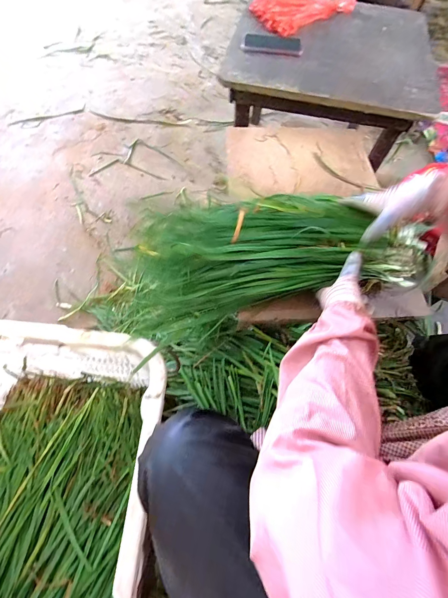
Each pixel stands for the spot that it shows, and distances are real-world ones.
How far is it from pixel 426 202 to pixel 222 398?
0.463 metres

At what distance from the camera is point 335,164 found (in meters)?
0.704

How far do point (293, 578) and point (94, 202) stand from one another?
3.811 ft

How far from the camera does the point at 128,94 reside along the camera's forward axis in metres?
1.365

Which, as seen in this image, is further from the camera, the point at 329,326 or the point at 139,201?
the point at 139,201

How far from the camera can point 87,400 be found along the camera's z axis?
2.167 feet

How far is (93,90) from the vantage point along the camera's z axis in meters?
1.305

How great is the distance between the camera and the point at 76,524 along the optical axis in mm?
515

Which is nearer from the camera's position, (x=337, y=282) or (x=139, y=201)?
(x=337, y=282)

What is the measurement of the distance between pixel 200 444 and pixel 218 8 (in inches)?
95.52

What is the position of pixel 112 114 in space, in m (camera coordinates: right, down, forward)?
(-0.504, -0.836, 1.315)

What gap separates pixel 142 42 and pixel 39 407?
188.3cm

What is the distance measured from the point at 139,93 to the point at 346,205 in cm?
133.1

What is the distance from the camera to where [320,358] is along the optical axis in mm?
345

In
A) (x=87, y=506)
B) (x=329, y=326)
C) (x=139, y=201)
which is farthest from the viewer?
(x=139, y=201)

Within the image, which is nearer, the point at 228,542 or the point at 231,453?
the point at 228,542

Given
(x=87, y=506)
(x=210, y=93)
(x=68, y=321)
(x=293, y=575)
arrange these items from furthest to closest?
(x=210, y=93) → (x=68, y=321) → (x=87, y=506) → (x=293, y=575)

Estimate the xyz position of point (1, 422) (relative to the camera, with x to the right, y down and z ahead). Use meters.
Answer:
(-0.501, 0.278, 0.654)

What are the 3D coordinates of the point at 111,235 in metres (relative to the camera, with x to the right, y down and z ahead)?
(-0.392, -0.219, 1.010)

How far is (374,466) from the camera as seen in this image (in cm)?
19.5

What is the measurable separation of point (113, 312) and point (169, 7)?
6.414ft

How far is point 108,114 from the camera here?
51.49 inches

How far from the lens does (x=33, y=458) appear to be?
580 mm
